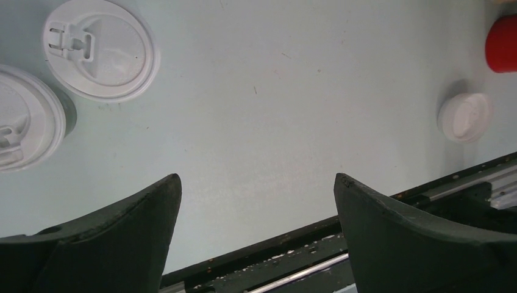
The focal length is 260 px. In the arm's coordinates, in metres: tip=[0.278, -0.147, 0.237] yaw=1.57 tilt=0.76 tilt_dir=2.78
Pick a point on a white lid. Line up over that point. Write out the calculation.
White lid: at (33, 121)
Where the gripper would land: (205, 132)
Offset right in the image ~ -0.153 m
Offset up in the image ~ 0.028 m
Image right, in the arm's axes = (cos(yaw), sin(yaw)) = (cos(1.57), sin(1.57)) = (0.001, 1.000)
Image up, in the arm's axes = (-sin(yaw), cos(yaw)) = (-1.000, 0.001)
Move = offset right * image right + offset up * image up = -0.153 * (0.001, 1.000) + 0.028 * (-1.000, 0.001) = (-0.028, -0.153) m
Target = tip + move = (0.278, -0.147) + (-0.028, -0.153) = (0.250, -0.300) m
Distance to move = sqrt((-0.028)**2 + (-0.153)**2) = 0.156 m
Lined up to begin with (within 0.02 m)? 0.156 >= 0.02, so no
